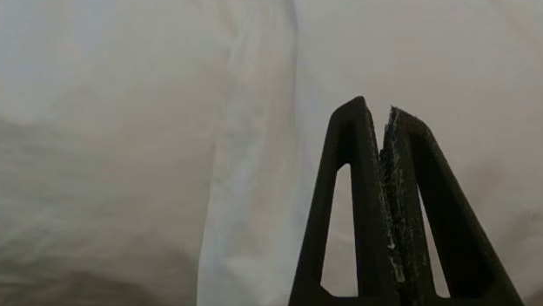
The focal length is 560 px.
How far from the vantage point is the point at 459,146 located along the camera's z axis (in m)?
0.313

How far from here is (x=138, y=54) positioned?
14.73 inches

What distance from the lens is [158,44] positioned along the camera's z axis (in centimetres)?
37.6

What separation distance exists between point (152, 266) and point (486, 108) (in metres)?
0.234

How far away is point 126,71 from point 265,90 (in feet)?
0.298

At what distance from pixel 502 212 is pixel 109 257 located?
0.814ft

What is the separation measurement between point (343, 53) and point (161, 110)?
119mm

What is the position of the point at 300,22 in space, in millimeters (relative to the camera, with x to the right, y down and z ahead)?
(19, -83, 356)

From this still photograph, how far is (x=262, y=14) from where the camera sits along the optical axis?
1.236 feet

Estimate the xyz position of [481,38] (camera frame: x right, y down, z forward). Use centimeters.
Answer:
(12.8, -7.0, 33.0)

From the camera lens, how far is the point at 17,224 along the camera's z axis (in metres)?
0.376

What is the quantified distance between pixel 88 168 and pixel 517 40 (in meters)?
0.277

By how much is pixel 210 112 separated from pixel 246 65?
3.8 centimetres

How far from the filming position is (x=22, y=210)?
1.226 feet

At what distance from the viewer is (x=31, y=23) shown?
396mm

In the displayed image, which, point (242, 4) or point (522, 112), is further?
point (242, 4)

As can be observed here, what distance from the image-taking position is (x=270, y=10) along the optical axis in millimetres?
378

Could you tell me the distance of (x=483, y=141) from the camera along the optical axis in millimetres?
312

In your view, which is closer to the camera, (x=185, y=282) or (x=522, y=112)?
(x=522, y=112)

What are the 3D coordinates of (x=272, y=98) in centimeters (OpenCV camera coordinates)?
(0.2, -3.4, 35.2)
